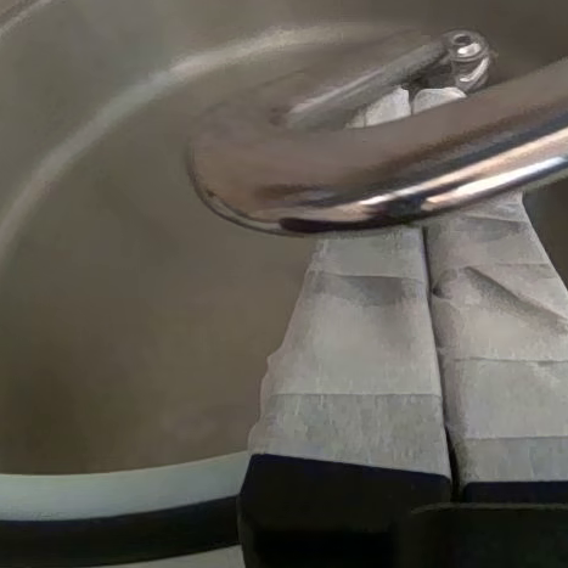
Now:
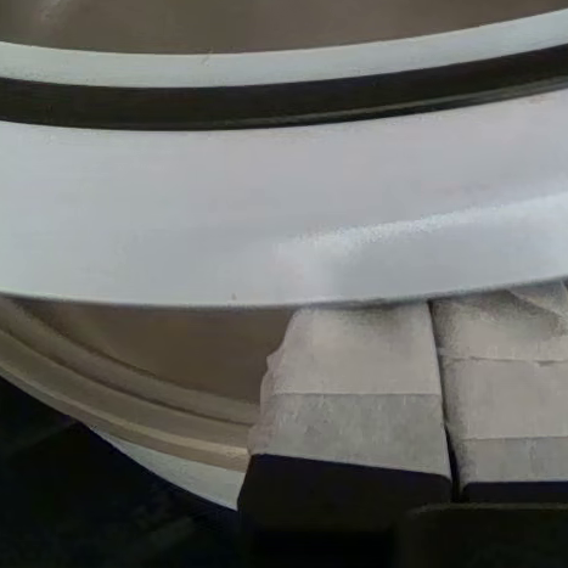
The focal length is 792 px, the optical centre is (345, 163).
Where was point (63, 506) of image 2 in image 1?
out of view
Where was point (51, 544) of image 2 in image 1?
out of view
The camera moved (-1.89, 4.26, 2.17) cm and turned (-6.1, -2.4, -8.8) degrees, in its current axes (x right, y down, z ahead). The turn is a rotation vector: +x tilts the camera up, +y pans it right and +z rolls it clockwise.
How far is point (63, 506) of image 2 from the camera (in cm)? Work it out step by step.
Match in image 1: out of view, so can't triangulate
Depth ≈ 25.9 cm
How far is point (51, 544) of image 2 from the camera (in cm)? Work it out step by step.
Match in image 1: out of view, so can't triangulate
Depth ≈ 25.3 cm
